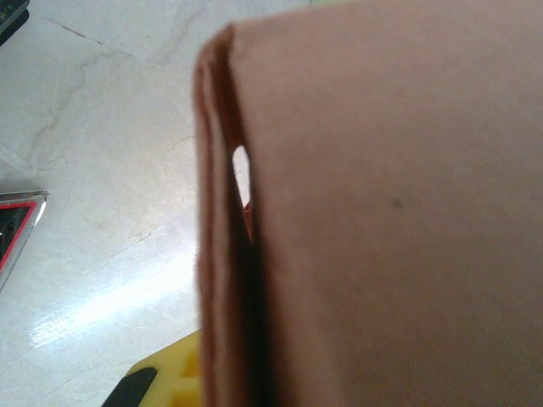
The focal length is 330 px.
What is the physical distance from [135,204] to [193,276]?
0.069 m

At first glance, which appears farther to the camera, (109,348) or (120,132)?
(109,348)

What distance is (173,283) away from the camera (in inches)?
9.00

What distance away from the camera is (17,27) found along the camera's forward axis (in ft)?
0.471

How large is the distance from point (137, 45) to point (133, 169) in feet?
0.217

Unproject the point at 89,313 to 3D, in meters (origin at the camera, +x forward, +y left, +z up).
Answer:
(0.201, 0.108, -0.066)

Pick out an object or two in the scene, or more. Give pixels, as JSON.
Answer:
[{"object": "box", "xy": [382, 213]}]

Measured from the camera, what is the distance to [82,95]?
166mm

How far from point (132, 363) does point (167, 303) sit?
4.8 cm

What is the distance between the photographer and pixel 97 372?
21.6cm

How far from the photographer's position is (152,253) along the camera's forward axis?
21.3 centimetres

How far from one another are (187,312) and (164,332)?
0.021 m

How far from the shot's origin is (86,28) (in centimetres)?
15.9

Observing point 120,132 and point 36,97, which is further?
point 120,132

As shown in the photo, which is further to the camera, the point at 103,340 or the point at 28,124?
the point at 103,340

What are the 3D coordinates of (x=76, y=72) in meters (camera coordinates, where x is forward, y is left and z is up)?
(0.162, 0.093, 0.065)

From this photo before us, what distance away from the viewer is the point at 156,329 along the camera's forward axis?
231 millimetres

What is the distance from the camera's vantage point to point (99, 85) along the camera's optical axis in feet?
0.554
